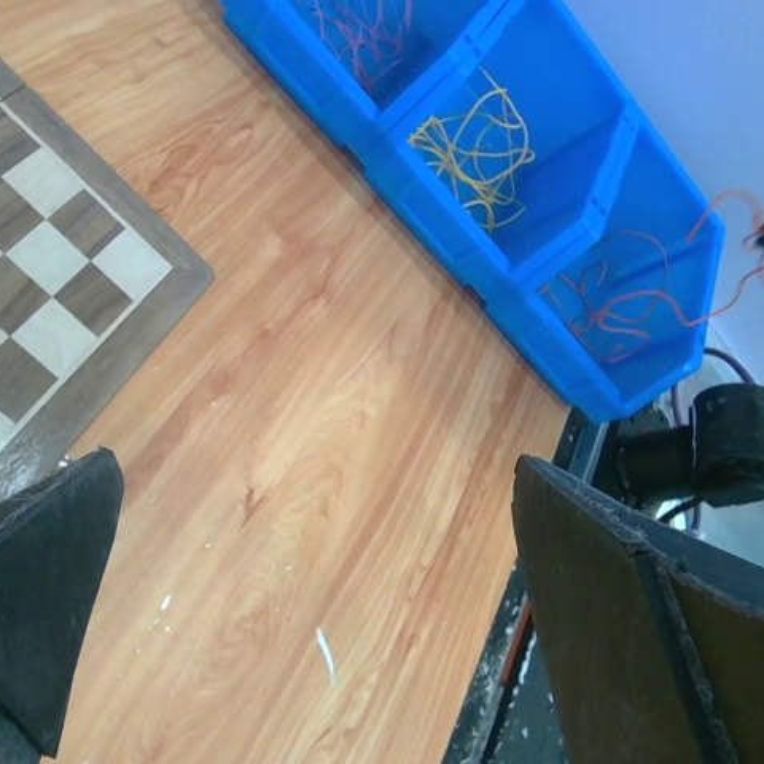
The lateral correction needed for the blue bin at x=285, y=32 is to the left.
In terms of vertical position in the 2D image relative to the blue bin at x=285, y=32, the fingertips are further down.
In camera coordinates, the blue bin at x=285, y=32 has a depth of 47 centimetres.
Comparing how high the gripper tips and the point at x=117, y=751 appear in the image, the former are higher.
